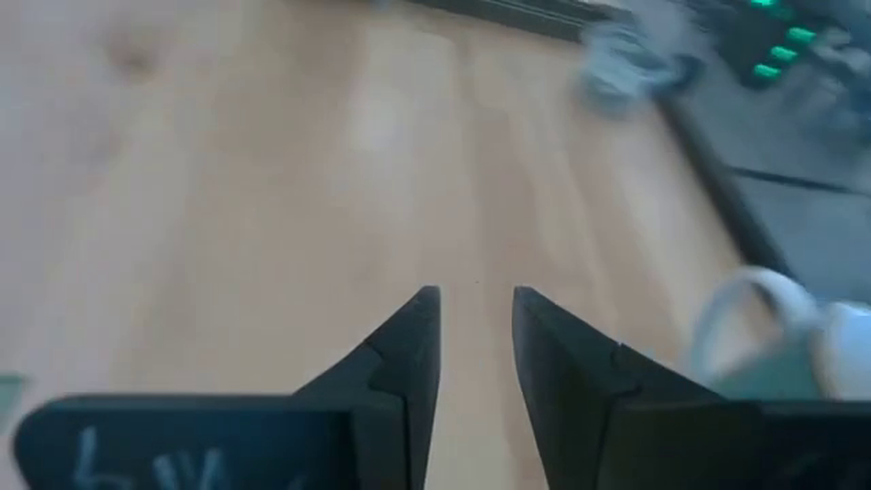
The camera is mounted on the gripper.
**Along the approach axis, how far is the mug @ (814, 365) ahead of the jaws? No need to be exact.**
roughly 0.04 metres

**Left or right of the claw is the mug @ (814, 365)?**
right

